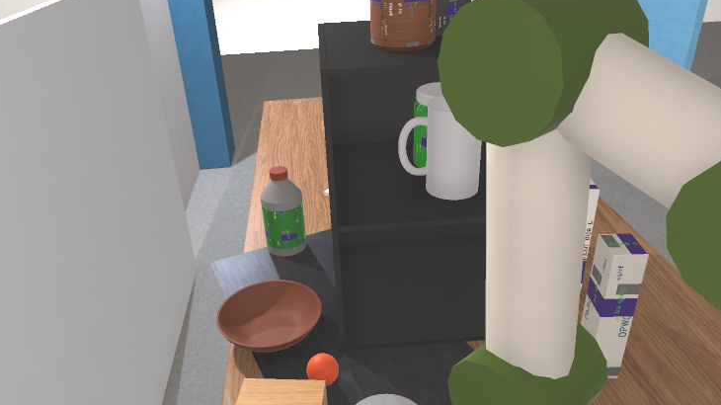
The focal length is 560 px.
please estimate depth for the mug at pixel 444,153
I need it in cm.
68.2
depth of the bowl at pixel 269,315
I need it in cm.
81.3
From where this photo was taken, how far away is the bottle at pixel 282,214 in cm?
92.1
